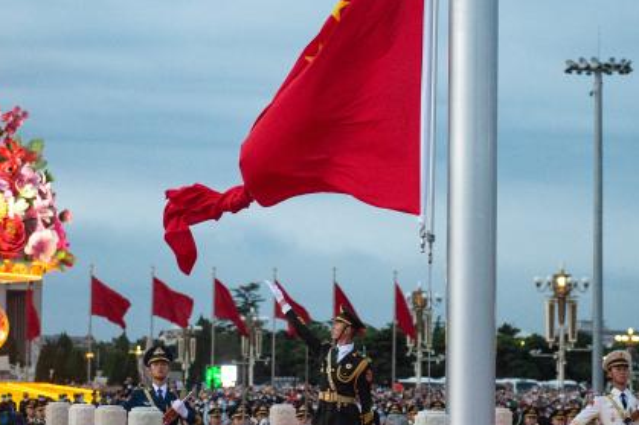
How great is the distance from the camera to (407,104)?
1206 cm

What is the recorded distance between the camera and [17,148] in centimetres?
4293

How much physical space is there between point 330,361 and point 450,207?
2.86m

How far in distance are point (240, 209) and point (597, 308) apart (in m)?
30.6

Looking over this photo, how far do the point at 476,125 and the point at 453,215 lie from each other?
1.89 feet

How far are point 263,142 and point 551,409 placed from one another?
32786 millimetres

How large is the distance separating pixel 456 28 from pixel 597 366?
1217 inches

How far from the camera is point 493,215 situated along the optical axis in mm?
11752

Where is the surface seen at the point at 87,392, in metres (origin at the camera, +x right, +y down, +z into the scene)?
(-5.67, 4.40, 46.42)

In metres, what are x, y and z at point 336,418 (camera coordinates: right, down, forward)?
(0.13, 1.55, 14.26)

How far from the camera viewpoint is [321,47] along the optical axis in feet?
40.4

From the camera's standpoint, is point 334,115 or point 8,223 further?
point 8,223

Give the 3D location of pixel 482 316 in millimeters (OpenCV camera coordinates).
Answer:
(1004, 638, 11682)

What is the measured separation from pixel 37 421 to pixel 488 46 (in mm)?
23384

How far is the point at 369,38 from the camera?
12216mm

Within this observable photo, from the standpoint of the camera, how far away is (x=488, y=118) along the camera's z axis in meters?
11.8

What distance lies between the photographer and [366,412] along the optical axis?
14477mm

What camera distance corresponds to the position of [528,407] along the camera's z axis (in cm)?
4213

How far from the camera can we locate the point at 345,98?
480 inches

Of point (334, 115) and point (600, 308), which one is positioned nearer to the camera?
point (334, 115)
